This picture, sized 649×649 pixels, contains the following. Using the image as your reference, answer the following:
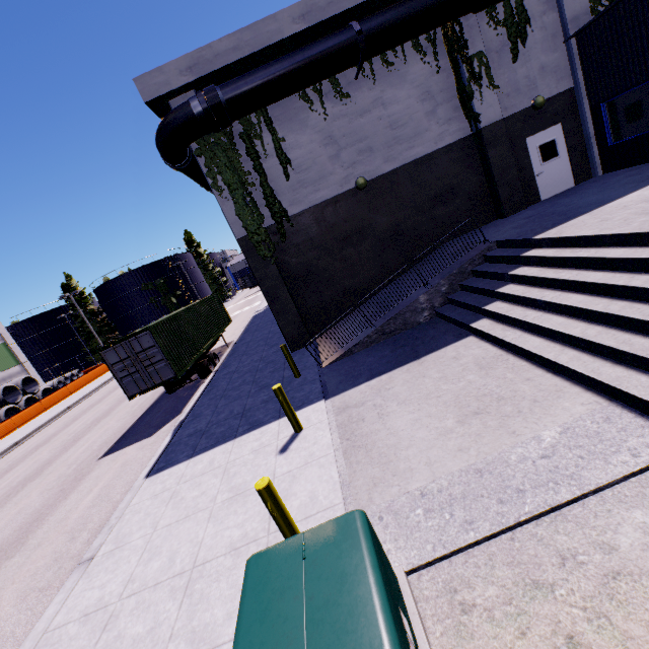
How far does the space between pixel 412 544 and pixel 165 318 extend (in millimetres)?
13564

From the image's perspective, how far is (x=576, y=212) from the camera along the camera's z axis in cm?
902

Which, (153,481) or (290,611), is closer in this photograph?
(290,611)

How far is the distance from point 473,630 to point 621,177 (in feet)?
45.4

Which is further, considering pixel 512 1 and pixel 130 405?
pixel 130 405

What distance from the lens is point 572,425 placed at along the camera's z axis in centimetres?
449

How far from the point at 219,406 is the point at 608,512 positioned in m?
10.1

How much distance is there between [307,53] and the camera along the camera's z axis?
10.1 meters

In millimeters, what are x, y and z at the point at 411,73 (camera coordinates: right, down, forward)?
(3196, -9251, 11961)

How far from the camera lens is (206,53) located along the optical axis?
10.4 metres

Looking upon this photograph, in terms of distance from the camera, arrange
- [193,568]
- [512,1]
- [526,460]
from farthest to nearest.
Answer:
[512,1] → [193,568] → [526,460]

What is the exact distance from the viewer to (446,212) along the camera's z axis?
13.2m

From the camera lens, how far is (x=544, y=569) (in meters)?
3.21

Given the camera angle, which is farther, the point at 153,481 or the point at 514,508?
the point at 153,481

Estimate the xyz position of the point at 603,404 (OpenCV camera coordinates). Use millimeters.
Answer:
(3955, 1127, 4594)

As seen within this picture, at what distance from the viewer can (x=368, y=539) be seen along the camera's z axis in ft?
9.68

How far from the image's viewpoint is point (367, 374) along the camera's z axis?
8.63 m

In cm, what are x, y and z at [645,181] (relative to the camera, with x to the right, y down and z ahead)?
(894, -400, 904)

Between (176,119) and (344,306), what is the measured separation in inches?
341

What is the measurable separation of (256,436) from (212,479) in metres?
1.35

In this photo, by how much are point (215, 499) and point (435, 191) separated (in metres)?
12.8

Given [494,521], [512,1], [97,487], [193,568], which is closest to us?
[494,521]

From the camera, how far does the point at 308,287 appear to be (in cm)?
1336
